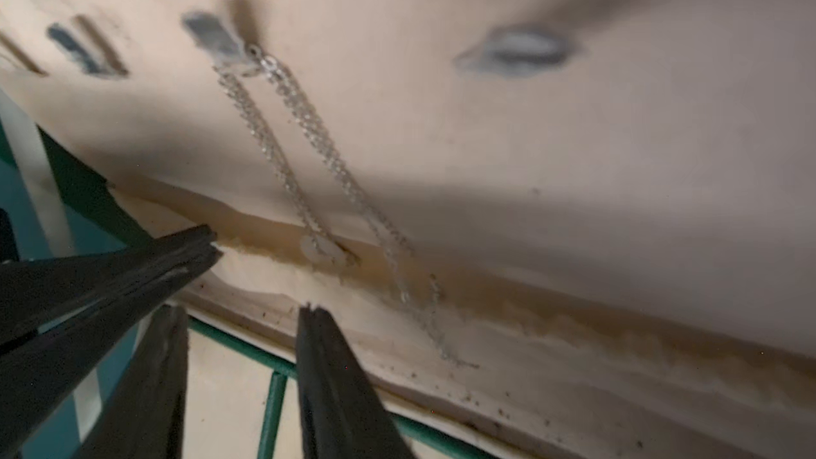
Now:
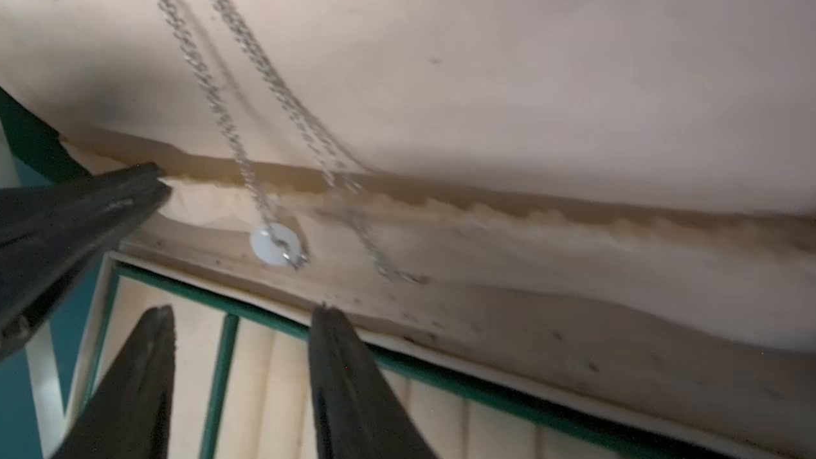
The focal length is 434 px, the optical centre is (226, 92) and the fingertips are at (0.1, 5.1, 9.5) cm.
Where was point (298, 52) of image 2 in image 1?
[381, 163]
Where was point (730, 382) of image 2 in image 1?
out of view
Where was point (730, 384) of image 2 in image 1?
out of view
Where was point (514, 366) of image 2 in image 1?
out of view
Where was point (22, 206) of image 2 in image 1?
[82, 277]
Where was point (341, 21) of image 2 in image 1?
[435, 147]
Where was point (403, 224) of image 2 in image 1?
[478, 329]
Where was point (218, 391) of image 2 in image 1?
[267, 441]
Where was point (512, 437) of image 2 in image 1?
out of view
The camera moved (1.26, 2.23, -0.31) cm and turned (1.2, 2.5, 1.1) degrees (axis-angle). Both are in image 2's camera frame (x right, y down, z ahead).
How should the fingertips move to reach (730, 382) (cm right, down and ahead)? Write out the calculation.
In image 1: out of view, so can't triangulate
Estimated depth ≈ 10.1 cm
Right of the camera ≈ 11.8 cm
Down from the camera ≈ 6.4 cm
Offset = (right, down, depth) - fingertips = (11.8, 6.4, 10.1) - (0.1, 5.1, 9.5) = (11.7, 1.3, 0.6) cm
Between the fingers? no
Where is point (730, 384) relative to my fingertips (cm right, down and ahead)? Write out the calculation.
In image 1: out of view, so can't triangulate
Estimated depth ≈ 10.1 cm
Right of the camera ≈ 11.8 cm
Down from the camera ≈ 6.4 cm
Offset = (right, down, depth) - fingertips = (11.8, 6.4, 10.1) - (0.1, 5.1, 9.5) = (11.7, 1.3, 0.6) cm
Between the fingers? no
